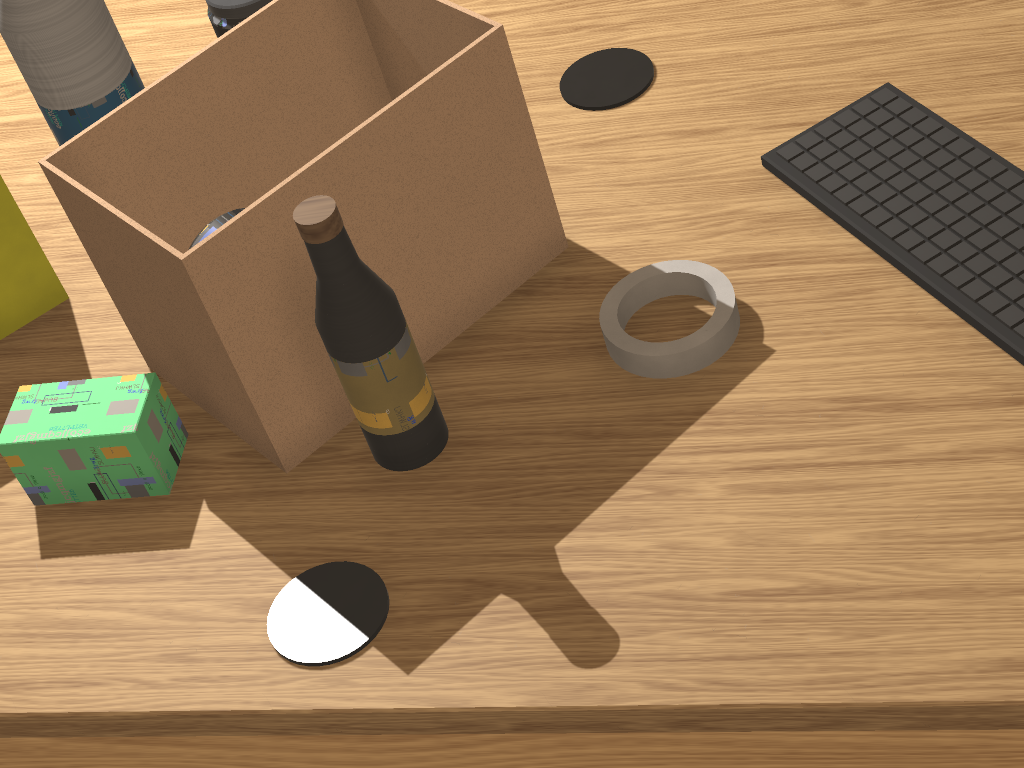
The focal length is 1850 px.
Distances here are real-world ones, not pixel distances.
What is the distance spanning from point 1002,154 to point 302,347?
0.569 metres

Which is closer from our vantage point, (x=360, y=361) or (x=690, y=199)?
(x=360, y=361)

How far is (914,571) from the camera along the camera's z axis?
3.930 ft

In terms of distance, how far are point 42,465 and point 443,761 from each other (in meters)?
0.910

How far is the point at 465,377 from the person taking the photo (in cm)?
142.9

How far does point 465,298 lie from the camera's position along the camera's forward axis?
145.2 cm

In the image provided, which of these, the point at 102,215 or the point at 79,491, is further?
the point at 79,491

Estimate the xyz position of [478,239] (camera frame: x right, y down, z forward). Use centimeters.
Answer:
(-2.6, -11.2, 143.4)

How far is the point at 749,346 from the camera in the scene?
137.7 centimetres

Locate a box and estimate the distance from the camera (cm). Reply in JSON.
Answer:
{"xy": [93, 439], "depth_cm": 137.9}

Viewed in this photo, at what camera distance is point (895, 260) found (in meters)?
1.388

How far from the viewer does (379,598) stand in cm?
128.7

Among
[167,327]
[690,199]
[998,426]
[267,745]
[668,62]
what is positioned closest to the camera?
[998,426]

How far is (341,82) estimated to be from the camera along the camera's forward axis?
153.5cm

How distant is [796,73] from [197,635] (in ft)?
2.312

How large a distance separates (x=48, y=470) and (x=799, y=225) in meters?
0.611

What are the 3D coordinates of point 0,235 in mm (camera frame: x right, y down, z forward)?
(-429, -125, 1554)

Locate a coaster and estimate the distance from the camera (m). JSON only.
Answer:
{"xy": [606, 79], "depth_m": 1.649}

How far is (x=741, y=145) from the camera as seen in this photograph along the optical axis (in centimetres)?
154.4
